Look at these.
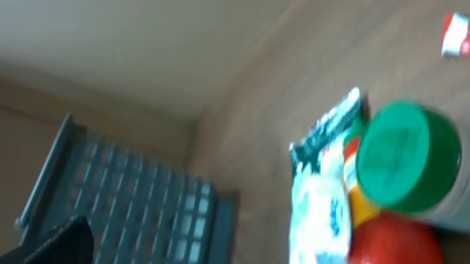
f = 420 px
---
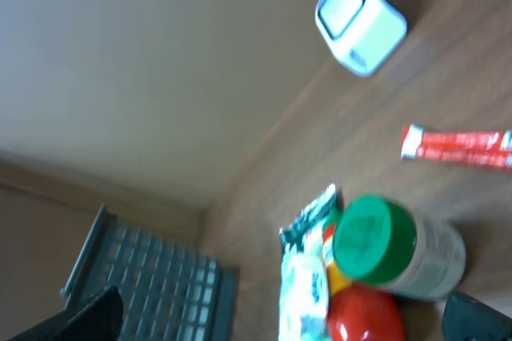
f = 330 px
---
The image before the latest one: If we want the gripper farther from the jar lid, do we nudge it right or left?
left
